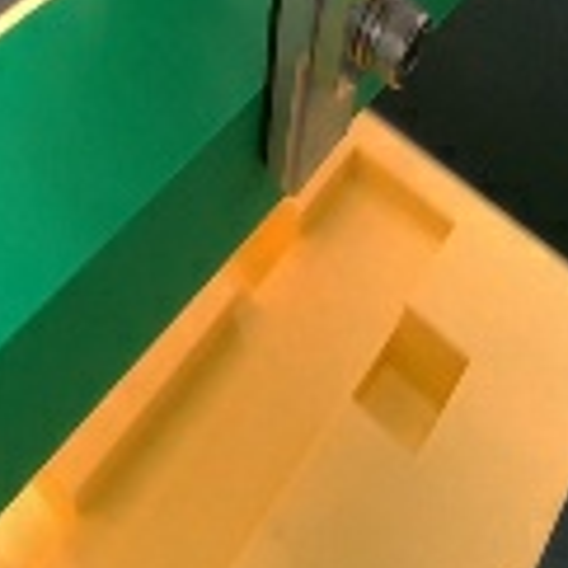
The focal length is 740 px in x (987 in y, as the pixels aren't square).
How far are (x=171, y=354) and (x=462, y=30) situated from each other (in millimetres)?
174

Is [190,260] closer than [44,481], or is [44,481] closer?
[190,260]

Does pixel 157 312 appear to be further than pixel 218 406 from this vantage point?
No

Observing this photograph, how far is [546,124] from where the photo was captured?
0.309m

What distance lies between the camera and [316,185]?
0.254 metres

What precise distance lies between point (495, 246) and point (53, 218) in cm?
18.0

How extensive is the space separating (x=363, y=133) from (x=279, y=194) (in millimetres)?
130

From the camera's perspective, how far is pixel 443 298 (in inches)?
9.44

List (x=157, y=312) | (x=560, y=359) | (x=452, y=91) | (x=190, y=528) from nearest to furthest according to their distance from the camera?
(x=157, y=312)
(x=190, y=528)
(x=560, y=359)
(x=452, y=91)

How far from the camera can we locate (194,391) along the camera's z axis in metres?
0.222

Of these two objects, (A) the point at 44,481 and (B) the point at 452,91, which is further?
(B) the point at 452,91

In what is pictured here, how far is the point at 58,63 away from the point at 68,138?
1.4 cm

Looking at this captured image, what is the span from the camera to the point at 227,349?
0.756 feet

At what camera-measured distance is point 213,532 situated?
0.203 meters

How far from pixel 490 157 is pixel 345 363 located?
132 mm

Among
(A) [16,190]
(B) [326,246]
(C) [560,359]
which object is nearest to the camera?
(A) [16,190]

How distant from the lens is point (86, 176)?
10.8 centimetres

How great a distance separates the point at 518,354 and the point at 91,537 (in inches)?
5.22

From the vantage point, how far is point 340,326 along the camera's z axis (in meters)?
0.241

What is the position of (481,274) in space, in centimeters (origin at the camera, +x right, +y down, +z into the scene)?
(6.2, -0.3, 24.6)

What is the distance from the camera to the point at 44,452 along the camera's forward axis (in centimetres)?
11.8

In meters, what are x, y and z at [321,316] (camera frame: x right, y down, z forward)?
(0.012, 0.008, 0.242)

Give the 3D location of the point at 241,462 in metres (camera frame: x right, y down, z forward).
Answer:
(-0.013, 0.038, 0.214)
